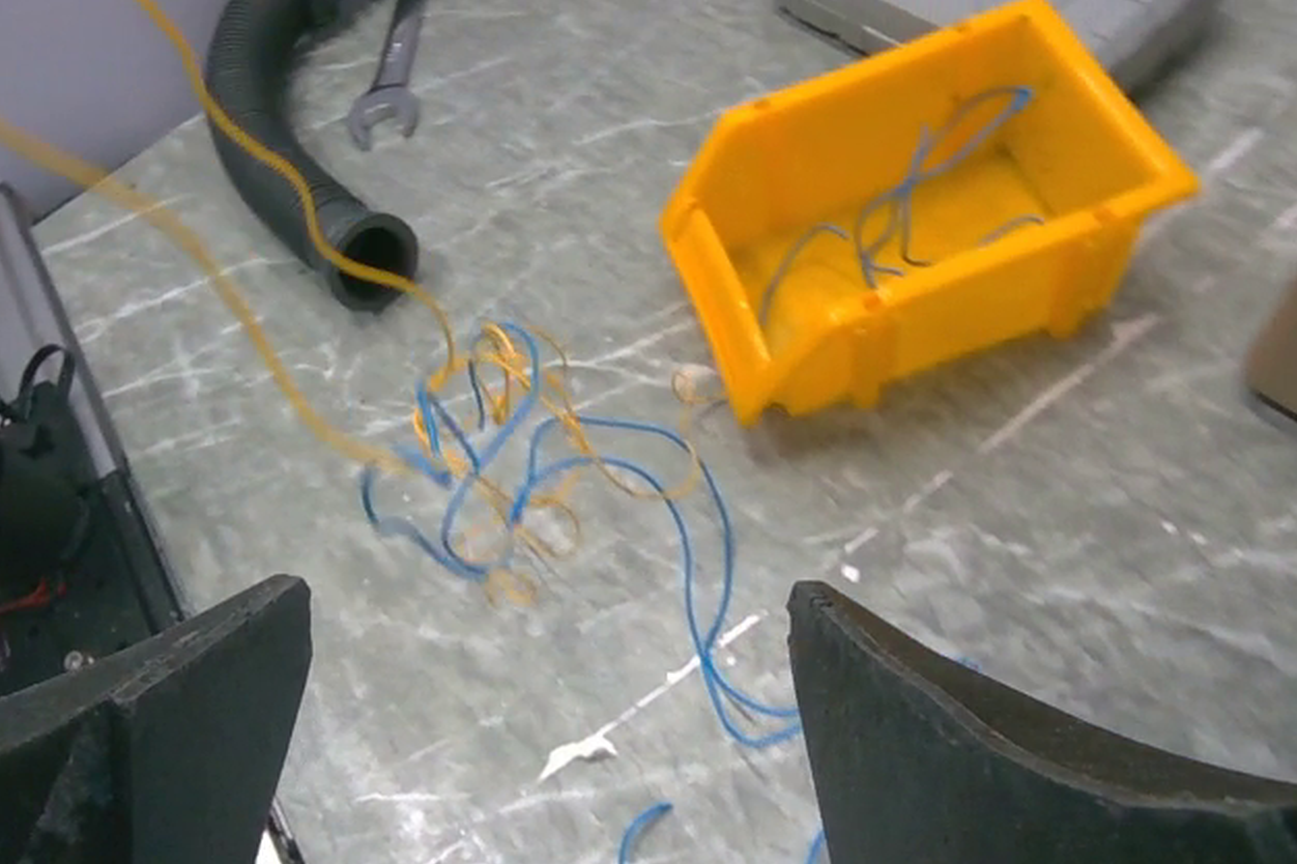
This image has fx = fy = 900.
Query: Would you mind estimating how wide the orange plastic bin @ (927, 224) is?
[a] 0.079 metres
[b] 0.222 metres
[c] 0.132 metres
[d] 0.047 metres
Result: [c]
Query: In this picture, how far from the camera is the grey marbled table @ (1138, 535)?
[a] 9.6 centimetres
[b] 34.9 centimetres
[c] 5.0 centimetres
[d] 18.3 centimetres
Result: [b]
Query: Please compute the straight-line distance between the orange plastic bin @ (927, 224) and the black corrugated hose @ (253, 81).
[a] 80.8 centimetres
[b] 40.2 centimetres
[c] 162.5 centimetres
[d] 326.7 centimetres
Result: [b]
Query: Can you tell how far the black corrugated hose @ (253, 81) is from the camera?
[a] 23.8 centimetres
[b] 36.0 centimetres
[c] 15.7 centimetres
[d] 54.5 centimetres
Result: [d]
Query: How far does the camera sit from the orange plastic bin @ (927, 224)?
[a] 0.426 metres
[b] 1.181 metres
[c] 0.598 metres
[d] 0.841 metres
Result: [a]
